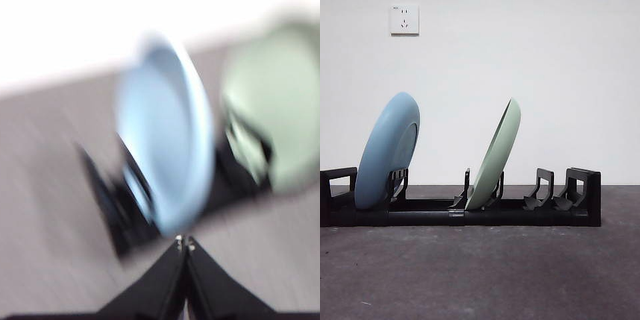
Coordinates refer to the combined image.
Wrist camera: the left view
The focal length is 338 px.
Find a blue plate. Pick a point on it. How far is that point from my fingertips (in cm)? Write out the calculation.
Where the fingertips would meet: at (185, 247), depth ≈ 13.3 cm
Blue plate: at (165, 134), depth ≈ 41.7 cm
Ahead = object depth − fingertip depth = 41.7 − 13.3 = 28.4 cm
Right of the fingertips ≈ -2.4 cm
Down from the fingertips ≈ -8.2 cm
Total distance = √(ahead² + right² + down²) = √(28.4² + (-2.4)² + (-8.2)²) = 29.7 cm
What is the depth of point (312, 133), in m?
0.401
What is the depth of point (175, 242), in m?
0.125
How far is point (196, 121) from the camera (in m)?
0.303
